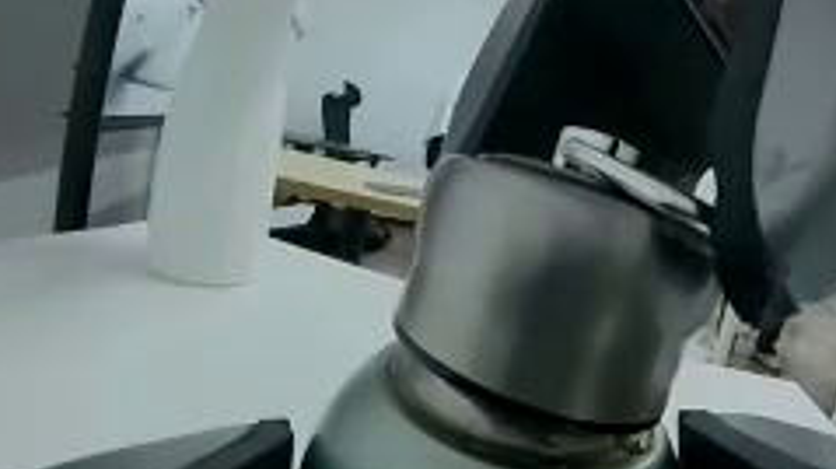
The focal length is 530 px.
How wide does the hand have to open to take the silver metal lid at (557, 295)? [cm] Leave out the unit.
5.3
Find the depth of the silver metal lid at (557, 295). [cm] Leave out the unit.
8.5
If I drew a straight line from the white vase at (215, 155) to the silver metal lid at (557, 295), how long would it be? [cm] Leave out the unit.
32.9
